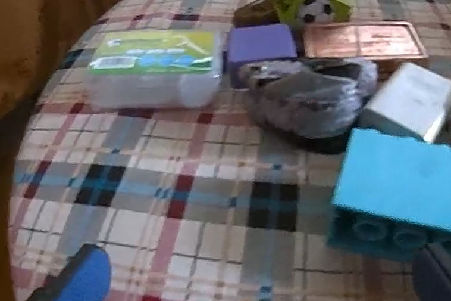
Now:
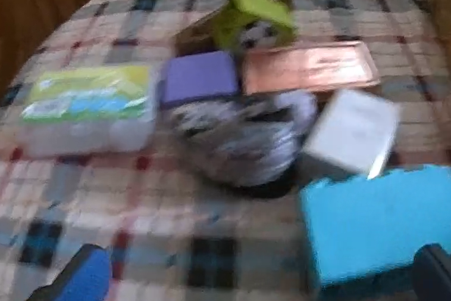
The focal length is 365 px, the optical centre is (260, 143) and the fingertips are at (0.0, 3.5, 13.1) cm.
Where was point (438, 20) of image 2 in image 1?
out of view
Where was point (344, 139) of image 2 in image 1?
[403, 103]
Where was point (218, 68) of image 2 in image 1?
[280, 36]
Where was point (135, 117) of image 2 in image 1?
[203, 72]
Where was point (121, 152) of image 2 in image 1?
[185, 107]
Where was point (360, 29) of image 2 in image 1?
[407, 16]
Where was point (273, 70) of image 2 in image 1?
[331, 41]
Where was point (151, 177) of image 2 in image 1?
[214, 130]
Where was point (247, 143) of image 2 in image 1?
[315, 95]
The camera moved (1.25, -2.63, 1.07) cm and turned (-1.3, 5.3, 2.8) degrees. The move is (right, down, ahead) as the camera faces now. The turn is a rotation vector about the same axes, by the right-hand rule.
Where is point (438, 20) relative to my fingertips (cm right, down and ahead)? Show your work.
Match in image 1: out of view, so can't triangulate
Estimated depth: about 24.5 cm
Right of the camera: about 13.6 cm
Down from the camera: about -9.4 cm
From the fingertips = (right, down, depth) - fingertips = (13.6, -9.4, 24.5) - (0.0, 3.5, 13.1) = (13.6, -12.9, 11.4) cm
Would closing now pinch that exact spot? no
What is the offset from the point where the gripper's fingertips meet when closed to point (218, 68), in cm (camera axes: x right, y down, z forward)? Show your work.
Match in image 1: (280, 36)
Lens distortion: small
Corrected for the turn = (280, 36) rotated by (1.3, -5.3, -2.8) degrees = (241, 27)
Disparity in y = 27 - 68 = -41 px
Pixels from centre = 27 - 143 = -116 px
Depth = (focal length * move down - pixels from centre * move ahead) / disparity = (365 * (-2.63) - (-116) * 1.07) / (-41) = (-959.95 - (-124.12)) / (-41) = -835.83 / (-41) = 20.4 cm
Right of the camera = (x - centre x) * depth / focal length = (218 - 260) * 20.4 / 365 = -2.3 cm
Down from the camera = (y - centre y) * depth / focal length = (68 - 143) * 20.4 / 365 = -4.2 cm
From the fingertips = (right, down, depth) - fingertips = (-2.3, -4.2, 20.4) - (0.0, 3.5, 13.1) = (-2.3, -7.7, 7.3) cm
Would closing now pinch that exact spot? no
